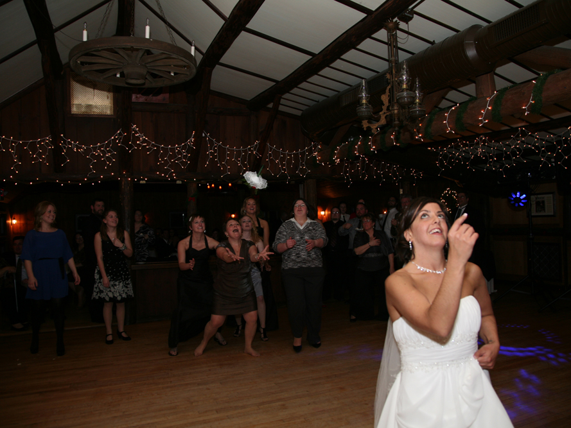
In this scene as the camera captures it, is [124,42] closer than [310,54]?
Yes

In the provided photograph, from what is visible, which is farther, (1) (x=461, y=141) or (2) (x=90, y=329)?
(1) (x=461, y=141)

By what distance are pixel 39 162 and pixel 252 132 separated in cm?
348

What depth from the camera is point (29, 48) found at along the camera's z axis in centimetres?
552

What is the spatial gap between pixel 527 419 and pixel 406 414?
1.80m

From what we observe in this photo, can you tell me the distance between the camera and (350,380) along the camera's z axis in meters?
3.41

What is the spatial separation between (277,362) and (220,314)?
2.31 feet

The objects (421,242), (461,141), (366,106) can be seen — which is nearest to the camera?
(421,242)

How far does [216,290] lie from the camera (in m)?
4.00

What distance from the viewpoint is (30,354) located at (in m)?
4.41

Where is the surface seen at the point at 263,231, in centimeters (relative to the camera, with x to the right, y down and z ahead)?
(-27, 21, 500)

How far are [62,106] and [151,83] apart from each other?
3.26 m

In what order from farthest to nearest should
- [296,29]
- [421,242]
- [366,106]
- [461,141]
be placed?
[461,141] → [296,29] → [366,106] → [421,242]

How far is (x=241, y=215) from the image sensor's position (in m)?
4.74

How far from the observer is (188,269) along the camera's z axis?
14.0 ft

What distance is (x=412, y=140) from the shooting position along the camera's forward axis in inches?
208

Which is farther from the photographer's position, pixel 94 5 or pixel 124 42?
pixel 94 5

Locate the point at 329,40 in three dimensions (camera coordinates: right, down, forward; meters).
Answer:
(0.52, -2.05, 4.89)

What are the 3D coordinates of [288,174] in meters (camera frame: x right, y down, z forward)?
(0.05, -0.71, 7.56)

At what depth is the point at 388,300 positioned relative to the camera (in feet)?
5.19

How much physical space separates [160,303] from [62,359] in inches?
72.2

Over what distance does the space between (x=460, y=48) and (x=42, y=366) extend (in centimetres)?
508

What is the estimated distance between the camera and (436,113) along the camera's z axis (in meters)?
4.87
